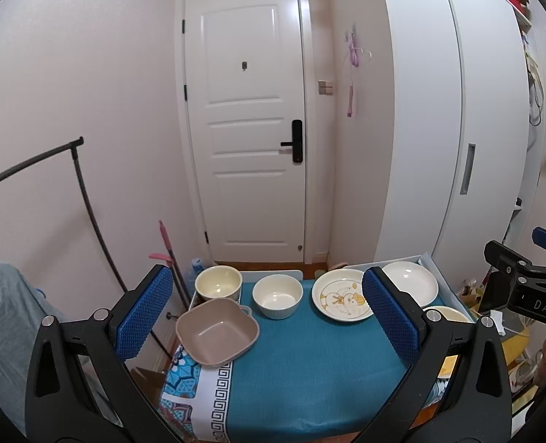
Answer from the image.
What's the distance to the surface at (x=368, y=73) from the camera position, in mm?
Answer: 545 mm, roughly.
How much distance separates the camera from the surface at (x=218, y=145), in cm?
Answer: Around 124.7 cm.
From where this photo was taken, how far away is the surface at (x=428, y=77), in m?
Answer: About 0.388 m.
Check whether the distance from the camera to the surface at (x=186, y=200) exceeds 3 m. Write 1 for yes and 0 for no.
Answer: 0
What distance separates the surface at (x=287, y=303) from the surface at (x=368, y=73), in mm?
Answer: 723 mm
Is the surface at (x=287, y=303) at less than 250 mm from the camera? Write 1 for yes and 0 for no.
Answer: 0
